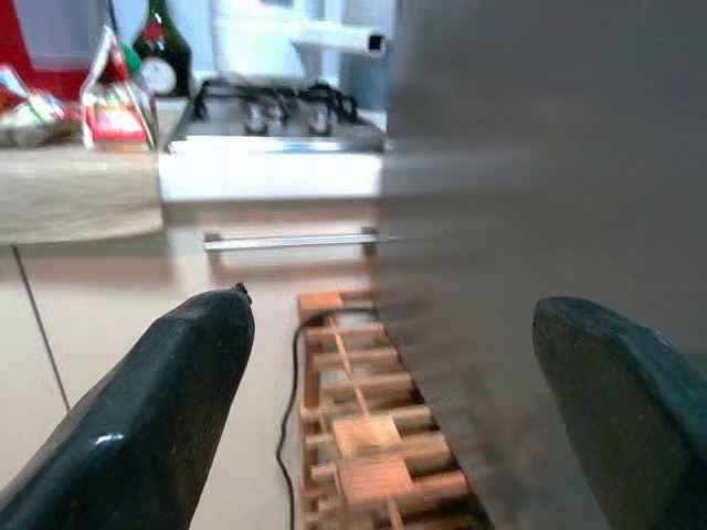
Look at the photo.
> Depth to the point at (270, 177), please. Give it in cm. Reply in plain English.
From the viewpoint of this photo, the point at (270, 177) is 48.7 cm away.
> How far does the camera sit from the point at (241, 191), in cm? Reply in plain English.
From where the picture was taken, the point at (241, 191) is about 48.4 cm away.
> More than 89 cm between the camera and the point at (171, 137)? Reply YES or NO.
NO
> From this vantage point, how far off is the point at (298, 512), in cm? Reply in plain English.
The depth of the point at (298, 512) is 78.0 cm.
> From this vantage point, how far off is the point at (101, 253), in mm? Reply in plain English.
The camera sees the point at (101, 253) at a depth of 487 mm.
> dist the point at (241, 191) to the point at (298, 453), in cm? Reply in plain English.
The real-world distance between the point at (241, 191) and the point at (298, 453) is approximately 43.4 cm.
